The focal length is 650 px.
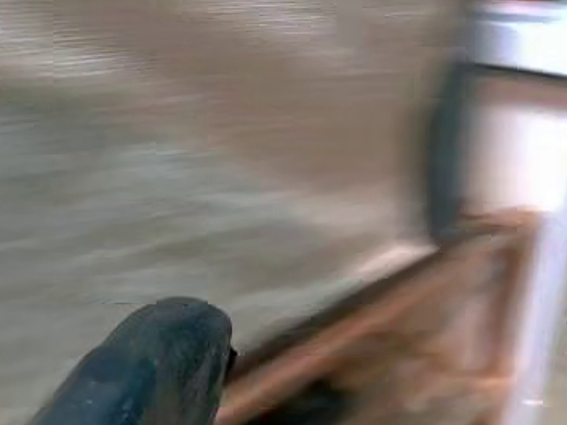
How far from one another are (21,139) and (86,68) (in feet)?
0.112

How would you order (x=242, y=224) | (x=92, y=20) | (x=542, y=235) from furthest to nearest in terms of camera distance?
(x=542, y=235), (x=242, y=224), (x=92, y=20)

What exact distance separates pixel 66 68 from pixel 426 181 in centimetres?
26.2

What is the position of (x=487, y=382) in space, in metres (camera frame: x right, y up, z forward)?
(0.215, -0.180, 0.658)

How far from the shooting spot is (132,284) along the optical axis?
0.289 m

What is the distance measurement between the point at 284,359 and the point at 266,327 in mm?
29

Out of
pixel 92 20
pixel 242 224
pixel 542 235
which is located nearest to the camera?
pixel 92 20

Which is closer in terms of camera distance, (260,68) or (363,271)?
(260,68)

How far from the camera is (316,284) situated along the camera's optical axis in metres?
0.380

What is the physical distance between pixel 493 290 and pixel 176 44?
1.516 ft

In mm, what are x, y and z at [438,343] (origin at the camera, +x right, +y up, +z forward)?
(170, -143, 691)

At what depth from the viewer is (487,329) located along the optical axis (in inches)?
25.68

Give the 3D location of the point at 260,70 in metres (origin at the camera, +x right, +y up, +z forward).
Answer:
(-0.010, 0.063, 0.299)

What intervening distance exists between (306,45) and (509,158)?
1.125 ft

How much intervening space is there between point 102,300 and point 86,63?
0.096 meters

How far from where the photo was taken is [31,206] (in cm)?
25.0

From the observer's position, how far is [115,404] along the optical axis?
0.220 feet

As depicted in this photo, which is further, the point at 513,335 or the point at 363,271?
the point at 513,335

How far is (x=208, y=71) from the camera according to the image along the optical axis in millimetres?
282

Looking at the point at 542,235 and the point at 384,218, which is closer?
the point at 384,218

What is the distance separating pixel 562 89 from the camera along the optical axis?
541 mm

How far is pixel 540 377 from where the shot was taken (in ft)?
2.191

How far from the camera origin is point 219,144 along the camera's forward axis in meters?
0.300
